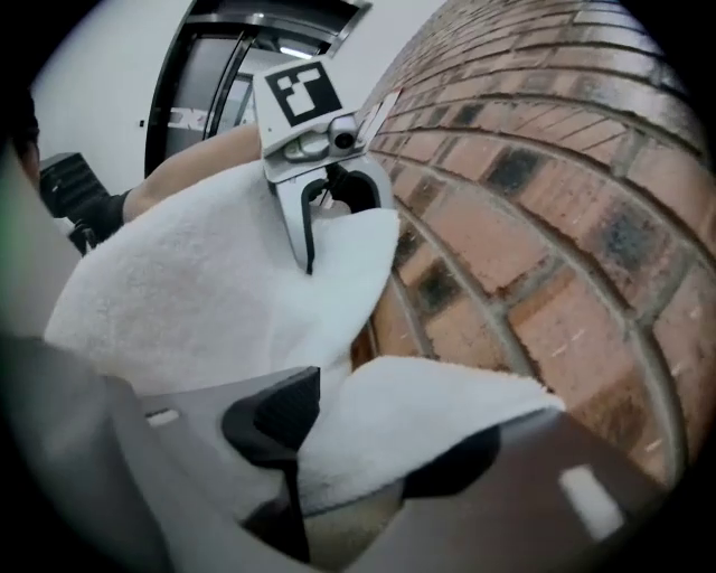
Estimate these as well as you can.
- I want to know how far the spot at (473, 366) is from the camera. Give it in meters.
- The spot at (473, 366) sits about 0.093 meters away.
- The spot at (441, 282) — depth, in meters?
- Maybe 0.136 meters.
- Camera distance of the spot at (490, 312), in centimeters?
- Looks like 9.3 centimeters.
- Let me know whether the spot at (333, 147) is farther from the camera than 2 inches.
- Yes.
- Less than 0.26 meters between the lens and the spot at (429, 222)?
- Yes.
